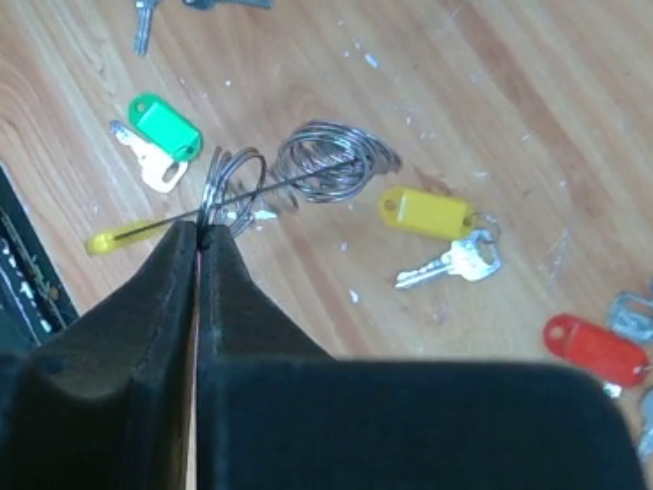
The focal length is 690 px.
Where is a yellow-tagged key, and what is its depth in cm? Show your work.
Pixel: (409, 209)
Endpoints: (381, 203), (473, 224)
Apparent size = √((473 − 381)² + (224 − 203)²) = 94 px
Physical size ≈ 4.7 cm
Depth = focal length × physical size / apparent size = 690 × 4.7 / 94 = 34.5 cm
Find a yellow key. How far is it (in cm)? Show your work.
Pixel: (131, 234)
Endpoints: (85, 249), (164, 222)
Apparent size = √((164 − 85)² + (249 − 222)²) = 83 px
Physical size ≈ 4.8 cm
Depth = focal length × physical size / apparent size = 690 × 4.8 / 83 = 39.9 cm
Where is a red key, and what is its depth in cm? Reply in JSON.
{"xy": [576, 340], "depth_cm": 33.3}
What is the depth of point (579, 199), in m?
0.344
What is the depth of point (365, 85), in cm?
37.0
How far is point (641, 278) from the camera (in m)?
0.335
